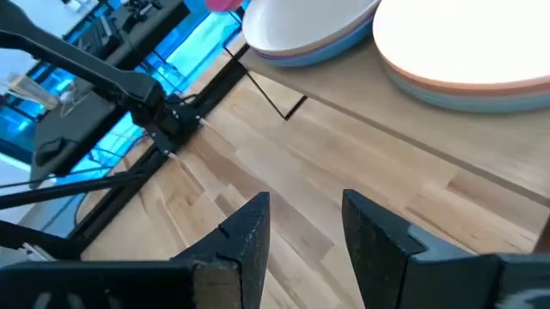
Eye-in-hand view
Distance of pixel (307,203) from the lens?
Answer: approximately 41.1 centimeters
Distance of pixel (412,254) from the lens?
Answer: approximately 6.0 centimeters
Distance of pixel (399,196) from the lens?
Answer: approximately 35.1 centimeters
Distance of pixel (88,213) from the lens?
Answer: approximately 67.9 centimeters
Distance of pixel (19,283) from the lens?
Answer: approximately 3.5 centimeters
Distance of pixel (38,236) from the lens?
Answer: approximately 56.9 centimeters
